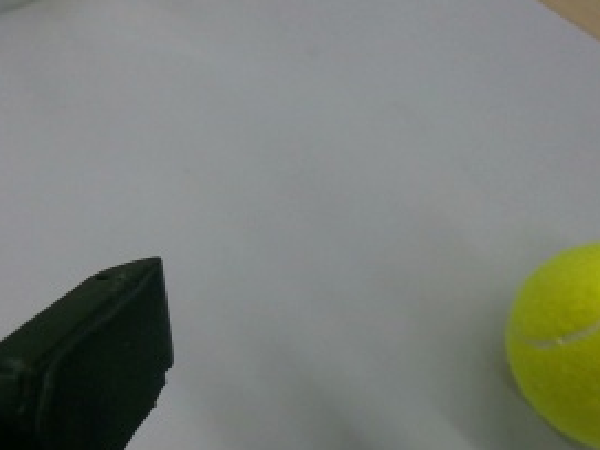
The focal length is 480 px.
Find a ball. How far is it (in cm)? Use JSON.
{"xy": [590, 347], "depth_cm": 13.4}
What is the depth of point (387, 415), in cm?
17.1
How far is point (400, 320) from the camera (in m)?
0.189
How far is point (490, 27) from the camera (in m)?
0.280
